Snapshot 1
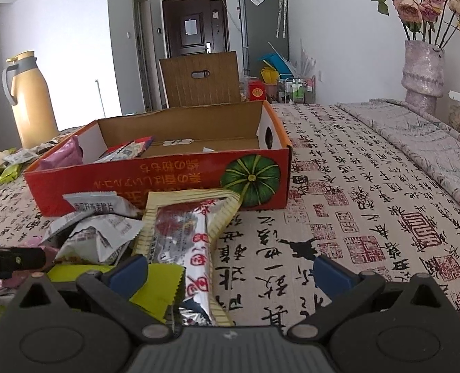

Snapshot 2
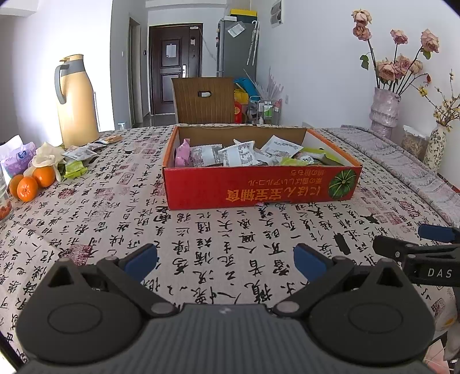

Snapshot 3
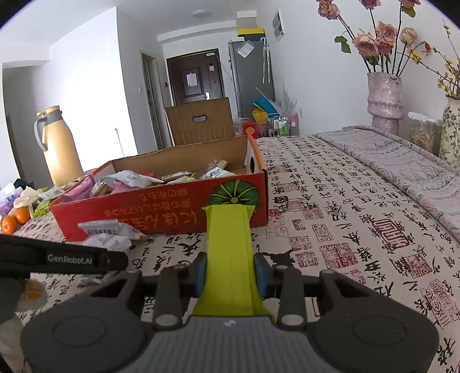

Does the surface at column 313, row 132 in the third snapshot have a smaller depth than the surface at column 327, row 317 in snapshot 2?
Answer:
No.
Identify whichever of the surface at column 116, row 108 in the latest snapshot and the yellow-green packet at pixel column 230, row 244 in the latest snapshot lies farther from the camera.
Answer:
The surface at column 116, row 108 in the latest snapshot.
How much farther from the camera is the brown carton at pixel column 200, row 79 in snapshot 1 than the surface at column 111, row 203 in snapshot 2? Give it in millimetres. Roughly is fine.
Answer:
854 mm.
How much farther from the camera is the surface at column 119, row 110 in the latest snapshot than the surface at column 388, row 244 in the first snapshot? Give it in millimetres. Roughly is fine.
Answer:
2133 mm.
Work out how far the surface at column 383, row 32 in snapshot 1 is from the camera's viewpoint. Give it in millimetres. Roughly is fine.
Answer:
791 mm.
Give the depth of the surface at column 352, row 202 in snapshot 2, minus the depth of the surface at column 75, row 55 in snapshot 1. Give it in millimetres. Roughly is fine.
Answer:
-1874 mm.
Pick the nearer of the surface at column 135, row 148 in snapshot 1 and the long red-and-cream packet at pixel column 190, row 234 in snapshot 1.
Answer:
The long red-and-cream packet at pixel column 190, row 234 in snapshot 1.
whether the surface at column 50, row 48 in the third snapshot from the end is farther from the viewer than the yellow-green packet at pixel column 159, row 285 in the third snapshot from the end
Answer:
Yes.
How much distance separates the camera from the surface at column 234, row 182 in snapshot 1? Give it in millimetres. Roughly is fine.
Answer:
243 mm.
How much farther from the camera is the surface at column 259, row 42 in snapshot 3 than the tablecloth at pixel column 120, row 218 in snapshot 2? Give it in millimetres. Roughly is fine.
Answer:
2033 mm.
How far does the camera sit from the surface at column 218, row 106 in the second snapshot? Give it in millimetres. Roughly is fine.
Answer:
1236 mm.
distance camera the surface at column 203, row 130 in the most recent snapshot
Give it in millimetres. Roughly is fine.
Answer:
1190 mm.
